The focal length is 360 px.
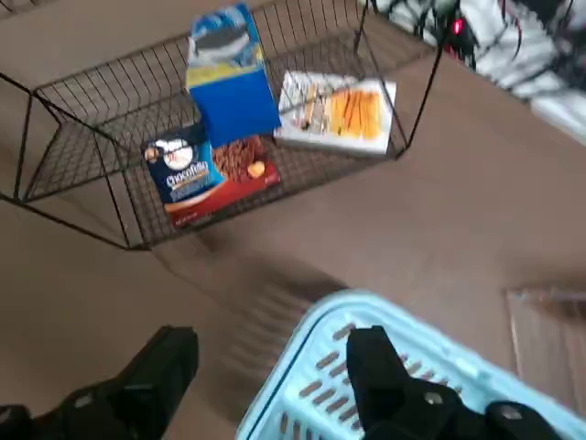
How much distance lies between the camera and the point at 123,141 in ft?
1.790

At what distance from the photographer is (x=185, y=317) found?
1.714ft

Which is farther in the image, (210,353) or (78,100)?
(78,100)

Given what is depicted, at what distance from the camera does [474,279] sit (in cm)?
51.4

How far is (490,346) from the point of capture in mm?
507

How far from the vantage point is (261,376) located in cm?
51.2

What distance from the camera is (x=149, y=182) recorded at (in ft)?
1.759

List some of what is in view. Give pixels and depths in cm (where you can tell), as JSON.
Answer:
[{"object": "black wire snack shelf", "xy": [81, 102]}, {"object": "dark red-and-black pack", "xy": [211, 170], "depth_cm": 47.3}, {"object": "pale yellow-white box", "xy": [339, 109], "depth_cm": 48.7}]

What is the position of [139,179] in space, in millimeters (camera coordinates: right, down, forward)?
(-238, -68, 538)

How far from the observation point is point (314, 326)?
0.341m

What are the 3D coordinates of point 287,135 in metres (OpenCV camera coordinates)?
(-0.012, -0.123, 0.491)

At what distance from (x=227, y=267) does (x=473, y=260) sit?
1.188 ft

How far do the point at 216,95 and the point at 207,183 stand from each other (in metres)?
0.231

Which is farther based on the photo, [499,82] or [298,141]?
[499,82]

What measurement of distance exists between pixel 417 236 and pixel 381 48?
0.295 meters

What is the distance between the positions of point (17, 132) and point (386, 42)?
59.3cm

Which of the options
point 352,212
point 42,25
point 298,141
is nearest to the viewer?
point 298,141

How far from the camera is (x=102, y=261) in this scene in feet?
1.746
